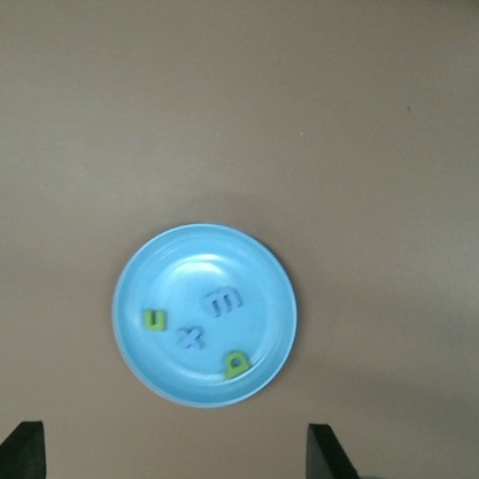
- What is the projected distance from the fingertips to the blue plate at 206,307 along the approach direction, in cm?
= 33.0
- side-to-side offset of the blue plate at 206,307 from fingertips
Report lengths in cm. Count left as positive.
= -1.3
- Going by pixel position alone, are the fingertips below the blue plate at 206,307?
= yes
